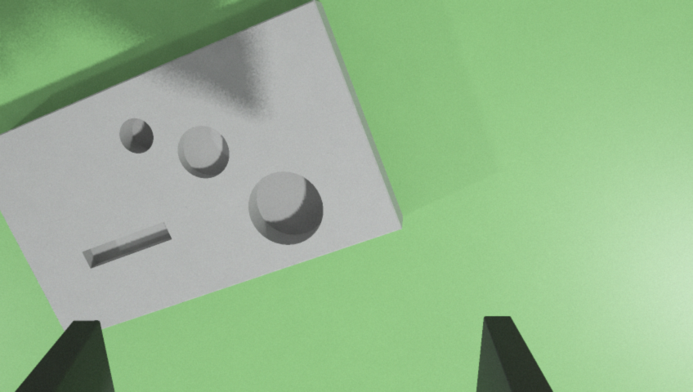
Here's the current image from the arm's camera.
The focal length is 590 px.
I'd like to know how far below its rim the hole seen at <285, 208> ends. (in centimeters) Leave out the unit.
1.2
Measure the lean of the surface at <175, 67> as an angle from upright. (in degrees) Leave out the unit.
90
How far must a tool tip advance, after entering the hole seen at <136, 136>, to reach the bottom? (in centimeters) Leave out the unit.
1.0
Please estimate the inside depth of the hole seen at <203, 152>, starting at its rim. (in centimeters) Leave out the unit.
0.5
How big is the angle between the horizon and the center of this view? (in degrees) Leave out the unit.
74
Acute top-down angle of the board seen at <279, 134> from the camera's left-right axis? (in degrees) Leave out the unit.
21
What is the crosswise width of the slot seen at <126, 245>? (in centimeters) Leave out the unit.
0.7
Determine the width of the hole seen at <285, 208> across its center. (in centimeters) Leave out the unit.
2.7
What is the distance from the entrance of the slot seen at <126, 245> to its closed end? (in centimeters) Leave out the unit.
0.5
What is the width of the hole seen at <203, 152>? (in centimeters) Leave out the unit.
1.9
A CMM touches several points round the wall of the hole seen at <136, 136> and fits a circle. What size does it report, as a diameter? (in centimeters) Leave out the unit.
1.3
